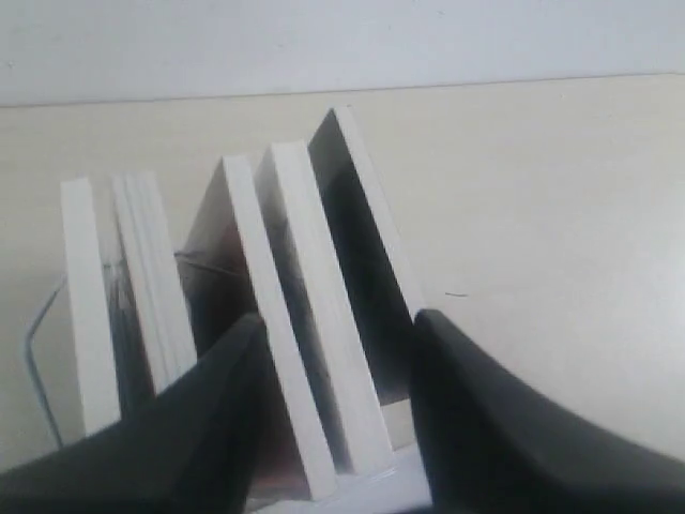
The camera is separated from pixel <680, 95> by 72.4 centimeters.
The scene depth at pixel <545, 239> is 54.7 centimeters.
The Euclidean distance from pixel <627, 451> to pixel <545, 239> measures 51.5 centimeters.
For pixel <627, 451> versus pixel <282, 106>, the deeper object is pixel <282, 106>.
The distance from the camera to pixel <431, 363> is 10.1 centimeters.
Pixel <585, 180> appears at a camera distance of 60.2 centimeters.
